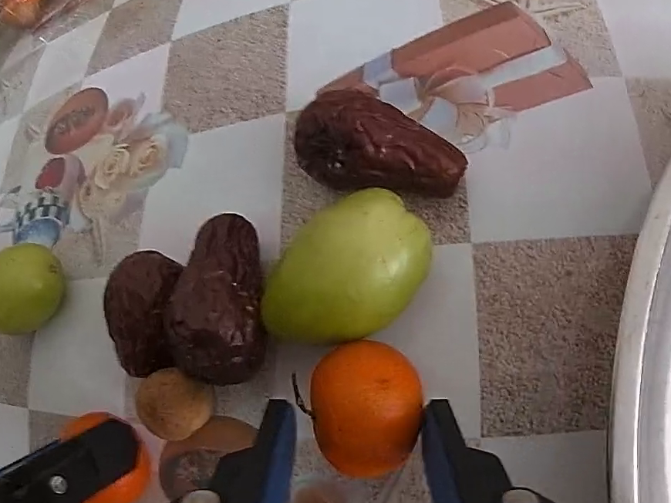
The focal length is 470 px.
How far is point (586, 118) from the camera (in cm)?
14.7
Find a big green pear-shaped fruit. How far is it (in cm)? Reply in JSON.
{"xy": [357, 261], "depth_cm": 12.3}
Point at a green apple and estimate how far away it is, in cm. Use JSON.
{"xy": [18, 285], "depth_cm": 16.5}
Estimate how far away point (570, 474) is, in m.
0.12
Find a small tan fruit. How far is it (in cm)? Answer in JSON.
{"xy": [173, 403], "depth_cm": 14.1}
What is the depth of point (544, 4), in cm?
15.6
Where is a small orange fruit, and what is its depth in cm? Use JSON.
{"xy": [365, 389], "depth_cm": 11.5}
